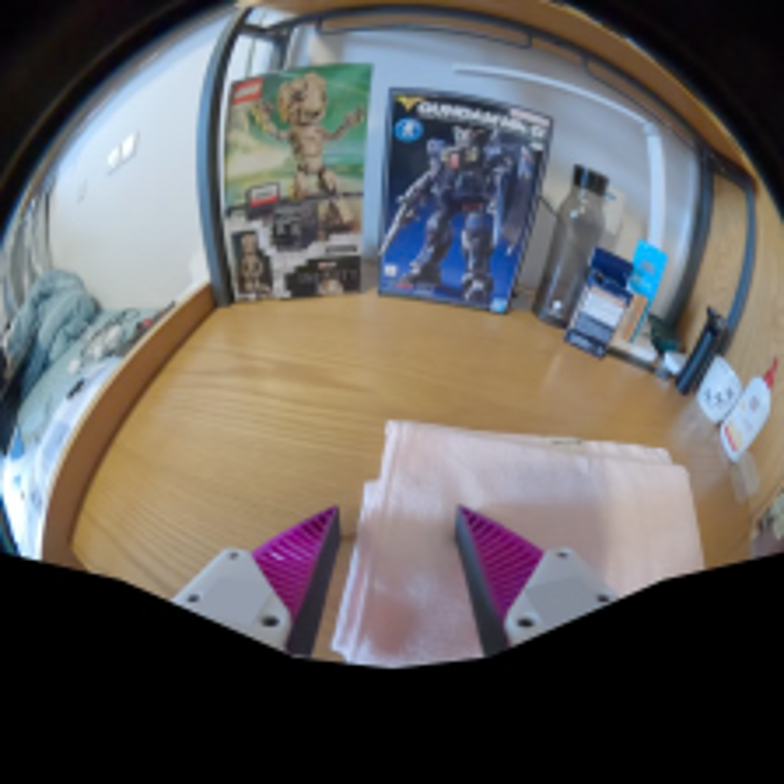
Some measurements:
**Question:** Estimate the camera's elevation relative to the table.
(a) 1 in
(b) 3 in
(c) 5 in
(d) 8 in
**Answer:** (d)

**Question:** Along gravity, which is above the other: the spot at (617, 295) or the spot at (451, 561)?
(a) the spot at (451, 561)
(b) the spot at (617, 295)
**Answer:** (b)

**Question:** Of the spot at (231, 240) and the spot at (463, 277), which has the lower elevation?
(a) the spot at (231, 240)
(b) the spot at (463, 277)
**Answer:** (b)

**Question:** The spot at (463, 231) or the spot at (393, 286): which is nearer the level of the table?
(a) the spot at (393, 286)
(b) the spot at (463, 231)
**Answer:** (a)

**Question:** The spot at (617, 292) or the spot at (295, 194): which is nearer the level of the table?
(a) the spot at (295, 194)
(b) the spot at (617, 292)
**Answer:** (b)

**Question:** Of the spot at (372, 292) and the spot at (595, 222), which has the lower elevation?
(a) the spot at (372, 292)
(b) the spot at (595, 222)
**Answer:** (a)

